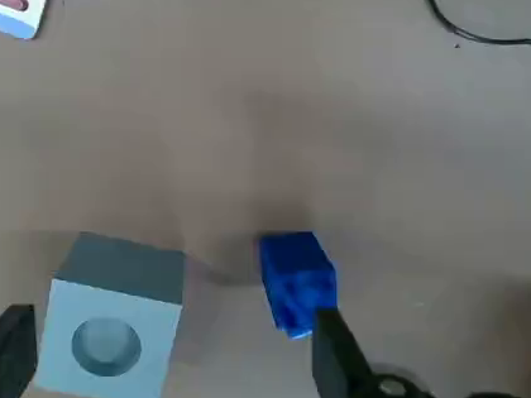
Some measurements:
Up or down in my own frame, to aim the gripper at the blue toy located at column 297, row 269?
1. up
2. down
2
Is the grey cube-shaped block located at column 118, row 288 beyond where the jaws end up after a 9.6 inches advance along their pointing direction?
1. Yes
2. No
2
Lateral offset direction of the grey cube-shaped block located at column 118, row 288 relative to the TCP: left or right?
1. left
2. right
1
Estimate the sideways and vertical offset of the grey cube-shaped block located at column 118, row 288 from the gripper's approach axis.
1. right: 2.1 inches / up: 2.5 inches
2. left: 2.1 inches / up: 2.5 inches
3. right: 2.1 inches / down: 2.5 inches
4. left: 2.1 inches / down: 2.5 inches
4
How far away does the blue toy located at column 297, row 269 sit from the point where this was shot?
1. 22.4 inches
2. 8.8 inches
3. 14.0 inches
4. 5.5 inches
3
